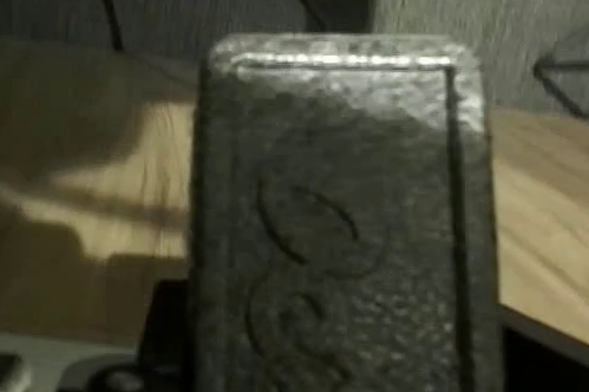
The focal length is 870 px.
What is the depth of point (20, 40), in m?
1.255
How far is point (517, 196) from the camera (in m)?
0.843
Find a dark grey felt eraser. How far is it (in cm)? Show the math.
Pixel: (347, 324)
Edges: (192, 283), (495, 266)
Apparent size = √((495 - 192)² + (283 - 266)²) = 303 px
Physical size ≈ 5.1 cm
Depth = focal length · physical size / apparent size = 870 · 5.1 / 303 = 14.6 cm
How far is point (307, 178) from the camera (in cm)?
15.1
